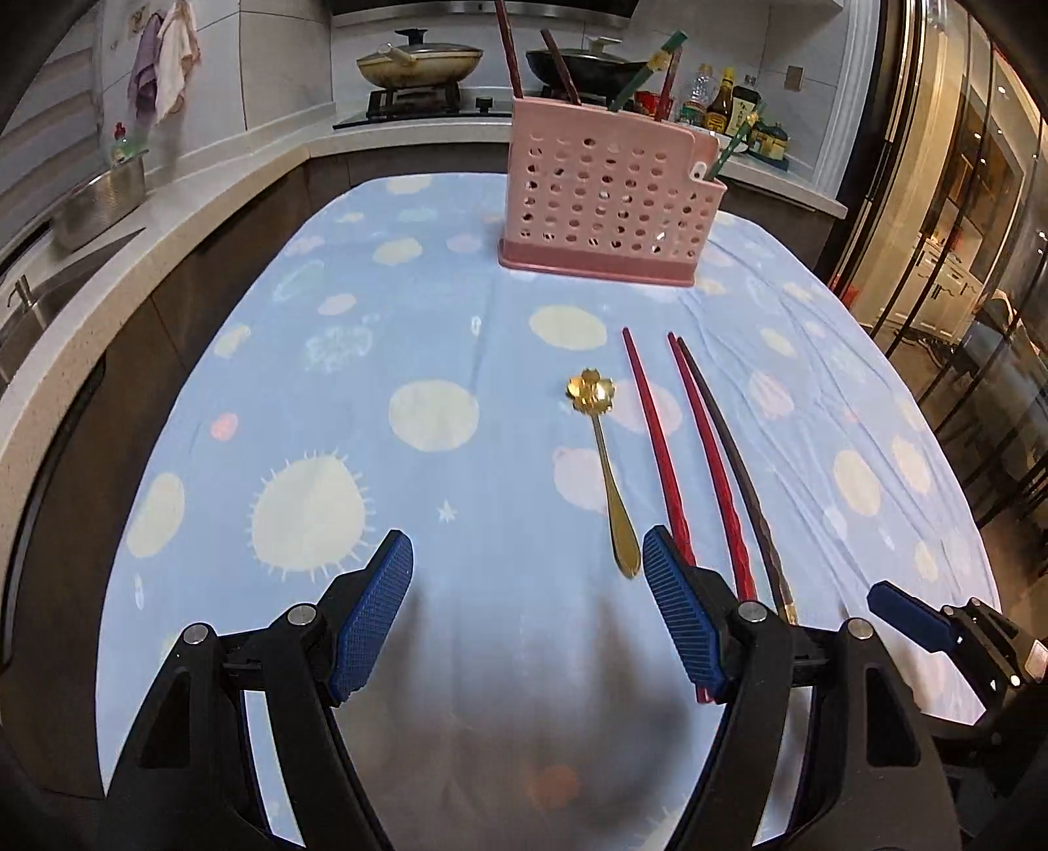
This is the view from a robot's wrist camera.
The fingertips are four centimetres off the table.
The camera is sixteen centimetres above the table.
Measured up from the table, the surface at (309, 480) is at zero centimetres.
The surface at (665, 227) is five centimetres above the table.
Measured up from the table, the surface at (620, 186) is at eight centimetres.
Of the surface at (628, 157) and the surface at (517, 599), the surface at (628, 157) is higher.
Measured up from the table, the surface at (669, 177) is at ten centimetres.
